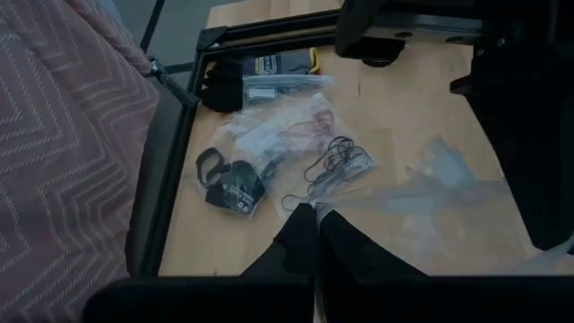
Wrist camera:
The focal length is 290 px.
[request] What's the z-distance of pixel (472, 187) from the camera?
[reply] 14.8 in
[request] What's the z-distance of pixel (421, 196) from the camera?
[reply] 15.2 in
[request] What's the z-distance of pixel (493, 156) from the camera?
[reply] 15.3 in
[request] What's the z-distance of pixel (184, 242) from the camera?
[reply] 17.0 in
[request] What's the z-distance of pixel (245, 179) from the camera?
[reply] 16.4 in
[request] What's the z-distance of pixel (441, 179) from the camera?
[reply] 15.3 in
